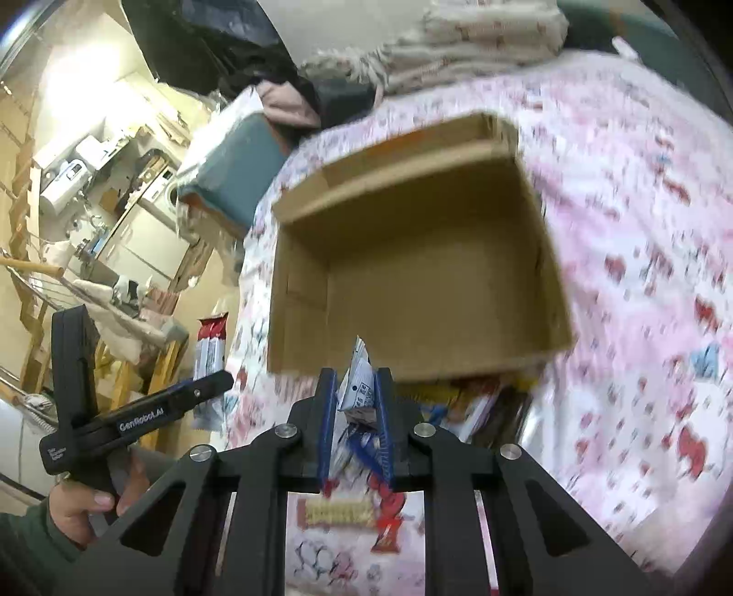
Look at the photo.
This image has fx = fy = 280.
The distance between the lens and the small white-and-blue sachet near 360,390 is 0.12 meters.
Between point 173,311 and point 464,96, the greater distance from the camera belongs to point 173,311.
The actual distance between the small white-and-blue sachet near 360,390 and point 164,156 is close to 3.29 meters.
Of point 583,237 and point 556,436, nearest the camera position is point 556,436.
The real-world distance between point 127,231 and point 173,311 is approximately 0.90 meters.
